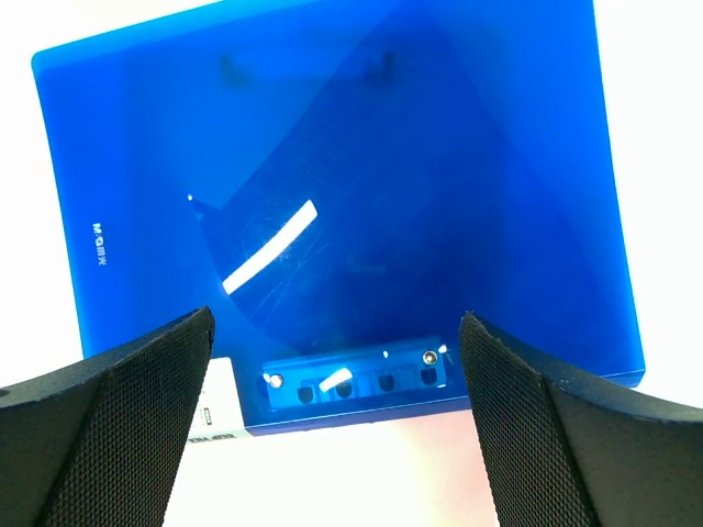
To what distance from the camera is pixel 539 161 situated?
0.749 feet

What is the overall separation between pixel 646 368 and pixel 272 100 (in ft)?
0.83

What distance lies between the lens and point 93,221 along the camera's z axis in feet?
0.82

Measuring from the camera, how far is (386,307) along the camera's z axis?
0.24 m

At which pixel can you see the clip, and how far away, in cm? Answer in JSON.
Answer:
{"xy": [352, 379], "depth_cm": 24.0}

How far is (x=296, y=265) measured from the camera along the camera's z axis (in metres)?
0.24

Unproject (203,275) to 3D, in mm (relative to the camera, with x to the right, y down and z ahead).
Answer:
(-84, 5, 246)

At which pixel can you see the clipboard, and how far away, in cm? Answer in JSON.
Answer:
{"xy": [341, 187], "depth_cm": 23.7}

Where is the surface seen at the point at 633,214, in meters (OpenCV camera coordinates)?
(0.152, -0.028, 0.228)

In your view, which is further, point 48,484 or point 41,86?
point 41,86

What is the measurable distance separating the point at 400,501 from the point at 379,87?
0.781 feet

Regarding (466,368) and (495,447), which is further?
(466,368)

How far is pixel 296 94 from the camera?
23.7 centimetres

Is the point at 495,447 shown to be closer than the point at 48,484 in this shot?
No

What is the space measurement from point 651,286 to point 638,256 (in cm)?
1.8

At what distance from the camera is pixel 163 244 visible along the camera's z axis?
0.25 meters

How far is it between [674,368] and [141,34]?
35.2cm

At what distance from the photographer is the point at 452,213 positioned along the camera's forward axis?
0.23 metres

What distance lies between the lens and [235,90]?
9.42 inches
